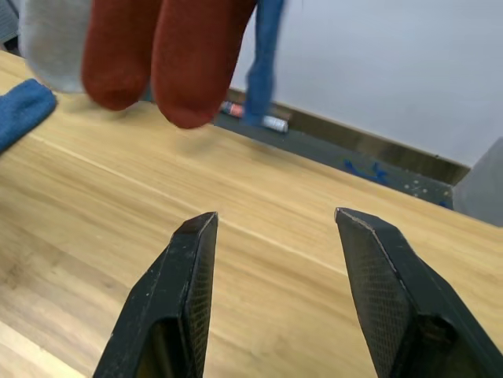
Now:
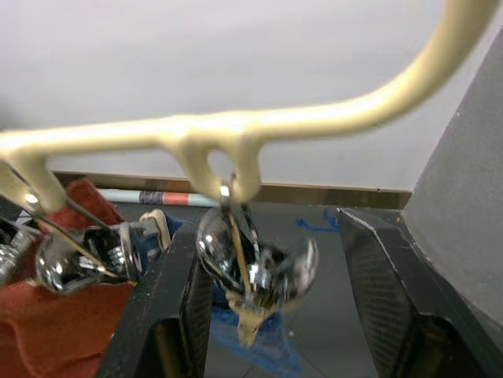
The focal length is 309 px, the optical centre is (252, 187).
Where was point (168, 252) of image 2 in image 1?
on the gripper
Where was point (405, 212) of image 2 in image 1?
[456, 188]
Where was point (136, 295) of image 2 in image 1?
on the gripper
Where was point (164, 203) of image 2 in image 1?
[230, 113]
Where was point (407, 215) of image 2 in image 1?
[457, 191]
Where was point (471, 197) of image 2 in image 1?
out of view
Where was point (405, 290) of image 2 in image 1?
on the gripper
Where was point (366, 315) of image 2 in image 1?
on the gripper
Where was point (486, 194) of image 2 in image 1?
out of view
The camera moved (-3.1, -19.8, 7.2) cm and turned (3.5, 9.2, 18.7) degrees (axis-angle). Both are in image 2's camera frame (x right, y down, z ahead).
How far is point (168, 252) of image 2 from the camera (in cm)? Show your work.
In image 1: it moves with the camera, so can't triangulate
Depth by eye ≈ 7.5 cm
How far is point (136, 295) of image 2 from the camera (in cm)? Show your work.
In image 1: it moves with the camera, so can't triangulate
Depth by eye ≈ 6.6 cm
